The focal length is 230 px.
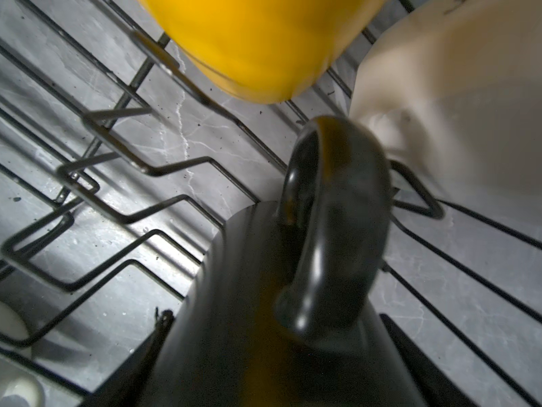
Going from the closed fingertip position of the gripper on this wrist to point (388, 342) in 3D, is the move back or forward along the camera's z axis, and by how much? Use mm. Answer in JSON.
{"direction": "back", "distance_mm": 31}

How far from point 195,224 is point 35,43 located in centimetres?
12.9

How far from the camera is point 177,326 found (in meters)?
0.073

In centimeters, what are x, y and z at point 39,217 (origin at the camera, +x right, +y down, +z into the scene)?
(-15.1, 0.8, 15.3)

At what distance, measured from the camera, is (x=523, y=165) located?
53mm

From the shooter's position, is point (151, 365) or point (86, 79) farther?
point (86, 79)

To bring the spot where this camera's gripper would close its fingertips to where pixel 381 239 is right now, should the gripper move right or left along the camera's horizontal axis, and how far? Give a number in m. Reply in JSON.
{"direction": "right", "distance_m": 0.023}

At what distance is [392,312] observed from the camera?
0.186 meters

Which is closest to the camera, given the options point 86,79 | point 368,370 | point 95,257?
point 368,370

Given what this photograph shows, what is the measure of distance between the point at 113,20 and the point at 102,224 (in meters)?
0.115

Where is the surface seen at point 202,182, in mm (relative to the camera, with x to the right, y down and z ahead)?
(-45, -13, 151)

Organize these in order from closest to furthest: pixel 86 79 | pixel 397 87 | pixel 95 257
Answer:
pixel 397 87
pixel 86 79
pixel 95 257

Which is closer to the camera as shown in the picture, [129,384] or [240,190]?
[129,384]

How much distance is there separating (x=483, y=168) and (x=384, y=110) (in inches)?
1.45

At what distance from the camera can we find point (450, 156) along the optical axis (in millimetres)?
68

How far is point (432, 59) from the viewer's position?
0.216ft

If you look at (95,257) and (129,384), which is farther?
(95,257)

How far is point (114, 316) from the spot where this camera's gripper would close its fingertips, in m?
0.143

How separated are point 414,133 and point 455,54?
0.022 m

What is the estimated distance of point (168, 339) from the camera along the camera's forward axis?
72 mm

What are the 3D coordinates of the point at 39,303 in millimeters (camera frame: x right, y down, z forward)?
(-165, 66, 168)

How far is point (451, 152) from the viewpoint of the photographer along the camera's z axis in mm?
67

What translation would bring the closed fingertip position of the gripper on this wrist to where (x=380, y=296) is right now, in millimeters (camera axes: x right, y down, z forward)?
(86, 22, 86)

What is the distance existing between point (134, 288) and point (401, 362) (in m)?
0.172

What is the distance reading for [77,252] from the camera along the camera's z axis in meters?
0.160

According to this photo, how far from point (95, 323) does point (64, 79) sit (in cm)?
15.6

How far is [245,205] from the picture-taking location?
15.7 centimetres
